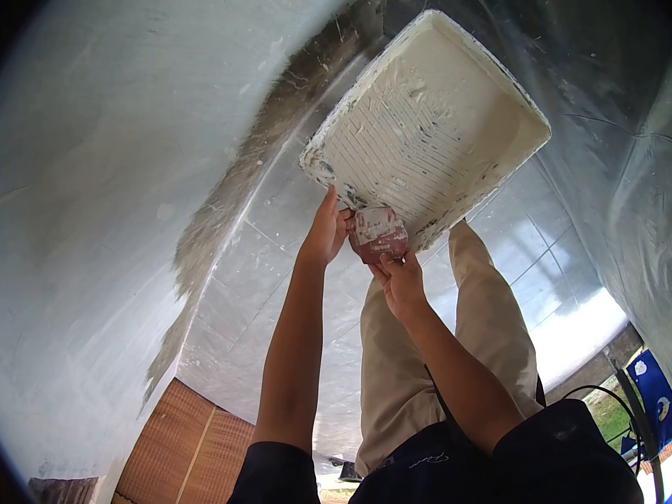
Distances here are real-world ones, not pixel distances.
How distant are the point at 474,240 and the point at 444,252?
0.29m

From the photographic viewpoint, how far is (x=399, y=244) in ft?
1.43

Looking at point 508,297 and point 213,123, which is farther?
point 508,297

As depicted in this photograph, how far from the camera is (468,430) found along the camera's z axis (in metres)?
0.26

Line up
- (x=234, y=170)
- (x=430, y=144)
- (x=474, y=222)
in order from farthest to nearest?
(x=474, y=222) → (x=234, y=170) → (x=430, y=144)

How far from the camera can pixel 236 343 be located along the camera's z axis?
1.44 m

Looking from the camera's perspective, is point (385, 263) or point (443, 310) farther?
point (443, 310)

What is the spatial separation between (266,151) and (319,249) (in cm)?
49.1

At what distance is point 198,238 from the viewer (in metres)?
0.69

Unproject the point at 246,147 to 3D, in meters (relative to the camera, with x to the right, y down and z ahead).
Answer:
(-0.219, -0.252, 0.562)

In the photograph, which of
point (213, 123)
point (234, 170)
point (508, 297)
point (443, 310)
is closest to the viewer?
point (213, 123)

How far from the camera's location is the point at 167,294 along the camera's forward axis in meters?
0.68

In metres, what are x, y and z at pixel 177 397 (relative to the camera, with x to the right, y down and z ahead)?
(-1.567, 1.385, 1.864)

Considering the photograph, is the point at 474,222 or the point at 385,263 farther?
the point at 474,222

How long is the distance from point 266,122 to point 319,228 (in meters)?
0.35

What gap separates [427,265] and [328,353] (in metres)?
0.75

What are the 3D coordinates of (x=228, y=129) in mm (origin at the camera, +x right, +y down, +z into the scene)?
(-202, -227, 409)

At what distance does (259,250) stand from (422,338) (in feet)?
2.94

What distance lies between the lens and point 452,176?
405 mm

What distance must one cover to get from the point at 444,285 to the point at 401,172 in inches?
29.59

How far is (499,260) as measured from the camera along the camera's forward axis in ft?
3.08

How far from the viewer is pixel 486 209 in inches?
33.87

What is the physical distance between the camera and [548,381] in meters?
1.30
